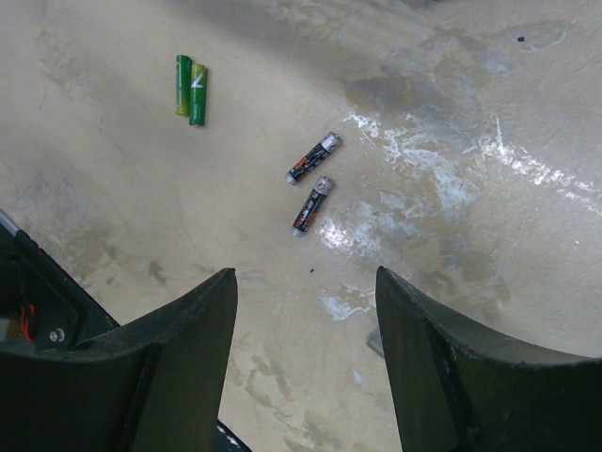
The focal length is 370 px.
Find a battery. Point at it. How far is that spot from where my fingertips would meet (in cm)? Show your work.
Where the fingertips would meet: at (304, 276), depth ≈ 14.9 cm
Battery: at (323, 150), depth ≈ 23.0 cm
Forward = object depth − fingertip depth = 23.0 − 14.9 = 8.1 cm
Right of the fingertips ≈ 1.1 cm
Down from the fingertips ≈ -6.8 cm
Total distance = √(forward² + right² + down²) = √(8.1² + 1.1² + (-6.8)²) = 10.6 cm
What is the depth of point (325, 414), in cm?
25.5
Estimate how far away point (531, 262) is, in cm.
19.5
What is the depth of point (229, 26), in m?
0.262
